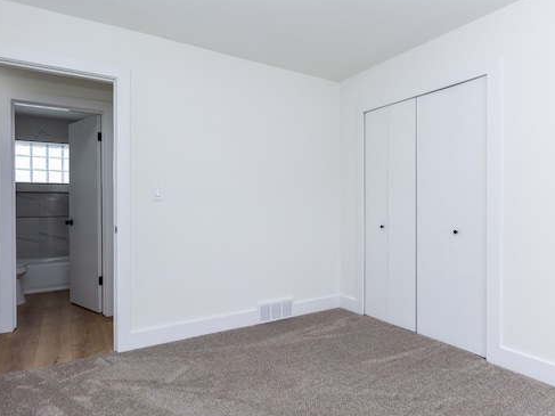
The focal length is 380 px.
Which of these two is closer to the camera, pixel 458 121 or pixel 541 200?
pixel 541 200

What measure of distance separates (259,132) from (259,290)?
4.67ft

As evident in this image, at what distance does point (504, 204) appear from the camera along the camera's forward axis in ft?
8.10

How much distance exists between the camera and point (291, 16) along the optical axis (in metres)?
2.58

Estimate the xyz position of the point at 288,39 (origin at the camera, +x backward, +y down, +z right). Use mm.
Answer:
(-2935, -1300, 89)

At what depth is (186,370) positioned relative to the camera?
2423 millimetres

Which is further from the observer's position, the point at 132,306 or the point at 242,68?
the point at 242,68

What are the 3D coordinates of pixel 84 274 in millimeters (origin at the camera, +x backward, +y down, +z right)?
(-4060, 705, -2048)

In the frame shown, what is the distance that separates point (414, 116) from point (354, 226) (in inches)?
46.7

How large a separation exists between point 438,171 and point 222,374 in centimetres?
215

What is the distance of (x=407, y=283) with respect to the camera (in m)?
3.21

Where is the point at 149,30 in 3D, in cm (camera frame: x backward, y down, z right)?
(-282, -131, -94)

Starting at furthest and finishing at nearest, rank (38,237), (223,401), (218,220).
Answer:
(38,237), (218,220), (223,401)

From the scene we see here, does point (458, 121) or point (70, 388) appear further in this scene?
point (458, 121)

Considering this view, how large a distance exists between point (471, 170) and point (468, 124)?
0.33m

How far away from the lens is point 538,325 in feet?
7.53

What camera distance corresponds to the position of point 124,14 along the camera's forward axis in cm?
258

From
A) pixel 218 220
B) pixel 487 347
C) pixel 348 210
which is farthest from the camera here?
pixel 348 210

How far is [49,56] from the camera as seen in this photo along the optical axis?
2.56 m

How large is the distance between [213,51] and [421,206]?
2.14 metres

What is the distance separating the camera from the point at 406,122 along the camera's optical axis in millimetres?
3203

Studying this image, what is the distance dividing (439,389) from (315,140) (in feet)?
7.98

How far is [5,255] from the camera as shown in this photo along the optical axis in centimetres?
329
